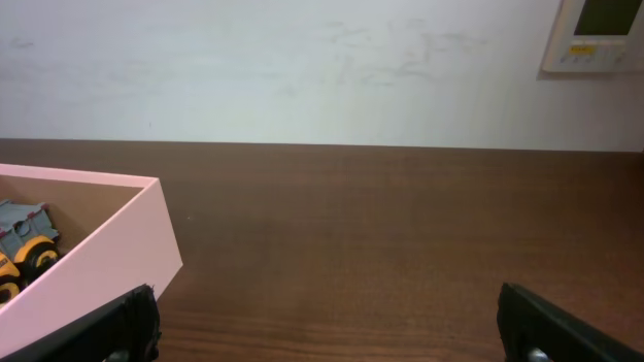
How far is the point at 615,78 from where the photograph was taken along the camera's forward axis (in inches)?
21.43

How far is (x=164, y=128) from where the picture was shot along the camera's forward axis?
2.016 ft

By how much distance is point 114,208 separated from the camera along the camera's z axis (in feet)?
1.032

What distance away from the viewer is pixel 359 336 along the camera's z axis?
0.278 meters

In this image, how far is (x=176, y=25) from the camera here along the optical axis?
53.3 centimetres

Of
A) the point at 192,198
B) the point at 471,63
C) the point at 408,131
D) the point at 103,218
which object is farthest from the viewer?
the point at 408,131

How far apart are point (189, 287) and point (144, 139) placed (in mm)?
411

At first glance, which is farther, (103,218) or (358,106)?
(358,106)

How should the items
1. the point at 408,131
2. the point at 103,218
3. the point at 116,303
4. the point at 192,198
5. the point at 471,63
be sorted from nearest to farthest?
the point at 116,303
the point at 103,218
the point at 192,198
the point at 471,63
the point at 408,131

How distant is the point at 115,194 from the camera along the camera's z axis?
1.002 feet

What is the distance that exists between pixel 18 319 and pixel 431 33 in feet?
1.874

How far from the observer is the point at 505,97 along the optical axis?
0.565 metres

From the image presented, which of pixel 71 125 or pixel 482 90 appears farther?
pixel 71 125

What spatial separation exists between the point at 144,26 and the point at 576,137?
2.499 ft

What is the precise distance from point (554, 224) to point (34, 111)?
86.7 cm

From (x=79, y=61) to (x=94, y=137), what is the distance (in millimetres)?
140

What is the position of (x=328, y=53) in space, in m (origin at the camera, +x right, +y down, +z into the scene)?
(0.010, -0.207, 0.543)

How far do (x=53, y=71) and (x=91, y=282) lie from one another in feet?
1.746

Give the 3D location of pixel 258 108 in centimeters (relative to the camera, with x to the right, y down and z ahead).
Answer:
(-11.3, -12.7, 59.0)

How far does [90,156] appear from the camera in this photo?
571 millimetres

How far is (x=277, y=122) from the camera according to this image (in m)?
0.600

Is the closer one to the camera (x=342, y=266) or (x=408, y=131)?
(x=342, y=266)

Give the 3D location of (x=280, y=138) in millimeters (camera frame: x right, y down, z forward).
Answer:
(-76, -77, 614)
